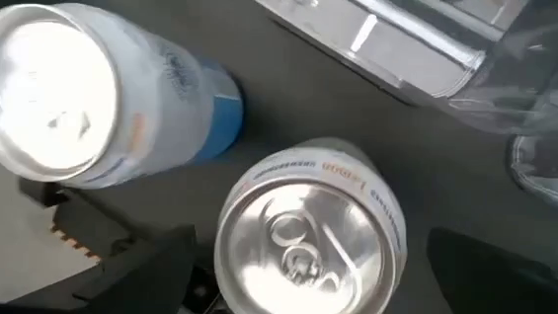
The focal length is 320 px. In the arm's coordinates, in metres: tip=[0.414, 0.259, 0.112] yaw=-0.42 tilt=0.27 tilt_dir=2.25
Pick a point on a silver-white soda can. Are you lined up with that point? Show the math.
Silver-white soda can: at (305, 259)
Spot straight below the gripper: (313, 233)
Error right in the picture ≈ 0.000 m
Error up in the picture ≈ -0.003 m
Picture right, in the arm's axes = (cos(yaw), sin(yaw)) = (cos(-0.42), sin(-0.42)) = (0.913, -0.408)
Picture up, in the arm's axes = (-sin(yaw), cos(yaw)) = (0.408, 0.913)
Move = error right * picture right + error up * picture up = 0.000 * (0.913, -0.408) + (-0.003) * (0.408, 0.913) = (-0.001, -0.003) m
Target = tip + move = (0.414, 0.259) + (-0.001, -0.003) = (0.413, 0.256) m
Length of the move = sqrt((-0.001)^2 + (-0.003)^2) = 0.003 m
Lined up (within 0.02 m)? 0.003 < 0.02, so yes
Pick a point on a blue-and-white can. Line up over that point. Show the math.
Blue-and-white can: at (59, 94)
Spot straight below the gripper: (313, 233)
Error right in the picture ≈ -0.081 m
Error up in the picture ≈ 0.046 m
Picture right, in the arm's axes = (cos(yaw), sin(yaw)) = (cos(-0.42), sin(-0.42)) = (0.913, -0.408)
Picture up, in the arm's axes = (-sin(yaw), cos(yaw)) = (0.408, 0.913)
Move = error right * picture right + error up * picture up = -0.081 * (0.913, -0.408) + 0.046 * (0.408, 0.913) = (-0.055, 0.075) m
Target = tip + move = (0.414, 0.259) + (-0.055, 0.075) = (0.359, 0.334) m
Length of the move = sqrt((-0.055)^2 + 0.075^2) = 0.093 m
Already lined up (within 0.02 m)? 0.093 >= 0.02, so no
